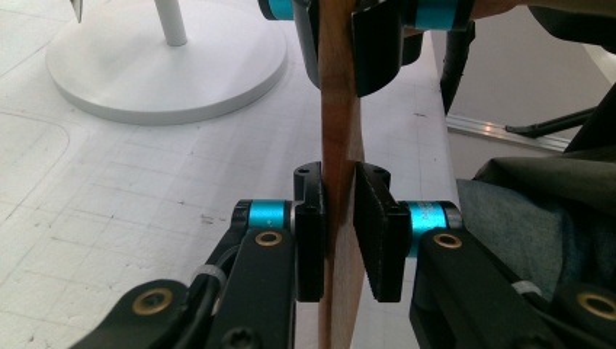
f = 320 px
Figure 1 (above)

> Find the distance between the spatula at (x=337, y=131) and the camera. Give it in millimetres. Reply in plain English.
Maybe 84 millimetres.
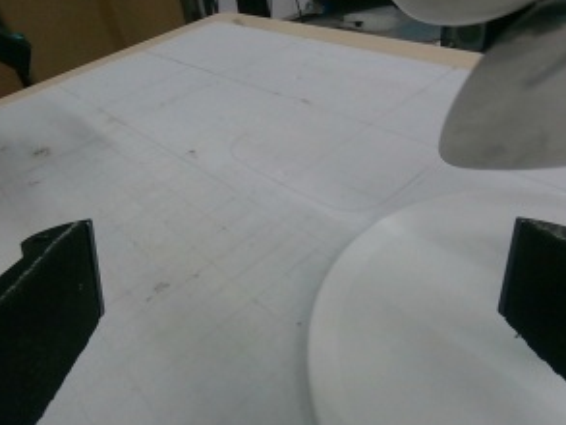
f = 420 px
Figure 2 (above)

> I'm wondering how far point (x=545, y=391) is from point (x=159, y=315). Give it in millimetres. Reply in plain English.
~175 millimetres
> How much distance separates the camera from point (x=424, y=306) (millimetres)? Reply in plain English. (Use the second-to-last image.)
Its depth is about 72 millimetres.
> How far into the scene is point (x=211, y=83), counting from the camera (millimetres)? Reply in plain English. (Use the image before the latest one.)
Close to 259 millimetres.
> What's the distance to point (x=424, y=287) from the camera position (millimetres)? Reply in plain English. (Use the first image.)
It's roughly 69 millimetres from the lens.
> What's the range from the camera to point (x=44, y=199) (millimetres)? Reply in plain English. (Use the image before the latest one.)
Maybe 193 millimetres.
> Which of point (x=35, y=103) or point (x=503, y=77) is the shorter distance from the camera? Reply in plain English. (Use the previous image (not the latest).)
Point (x=35, y=103) is closer to the camera.
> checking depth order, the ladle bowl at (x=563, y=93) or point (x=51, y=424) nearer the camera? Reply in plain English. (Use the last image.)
That's the ladle bowl at (x=563, y=93).
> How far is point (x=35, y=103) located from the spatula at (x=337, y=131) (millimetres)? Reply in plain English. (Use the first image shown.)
Straight line: 274 millimetres.
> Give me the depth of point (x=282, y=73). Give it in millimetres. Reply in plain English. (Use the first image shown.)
It's 294 millimetres away.
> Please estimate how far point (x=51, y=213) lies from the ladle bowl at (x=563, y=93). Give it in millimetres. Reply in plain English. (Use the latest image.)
It comes to 317 millimetres.
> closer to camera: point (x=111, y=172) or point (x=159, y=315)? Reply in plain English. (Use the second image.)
Point (x=159, y=315), it seems.
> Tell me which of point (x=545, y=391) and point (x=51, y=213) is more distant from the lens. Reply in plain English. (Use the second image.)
The farther one is point (x=51, y=213).
